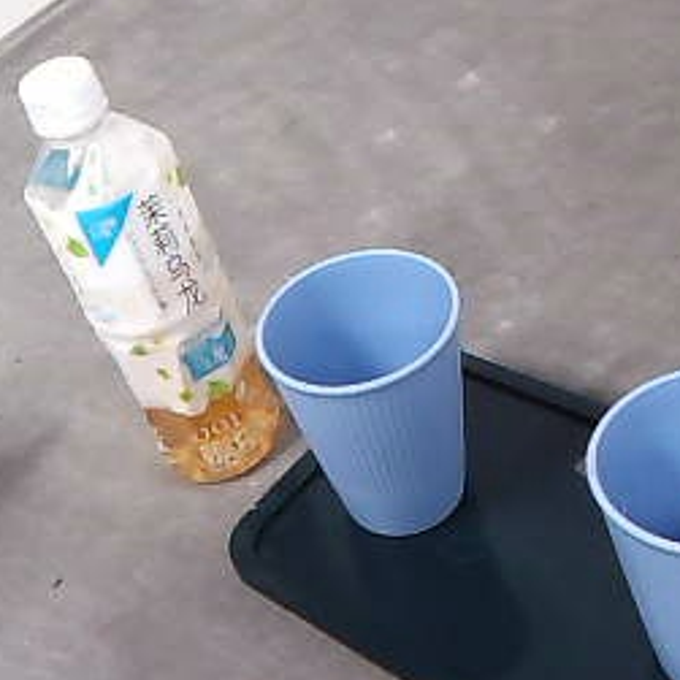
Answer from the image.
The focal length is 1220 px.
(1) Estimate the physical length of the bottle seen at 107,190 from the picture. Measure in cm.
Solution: around 20.9 centimetres
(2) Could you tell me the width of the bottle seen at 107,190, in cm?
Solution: around 6.2 centimetres
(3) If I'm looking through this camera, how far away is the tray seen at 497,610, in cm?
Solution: around 50.2 centimetres
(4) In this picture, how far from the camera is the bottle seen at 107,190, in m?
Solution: around 0.490 metres
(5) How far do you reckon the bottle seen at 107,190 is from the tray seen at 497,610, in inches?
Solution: around 9.2 inches
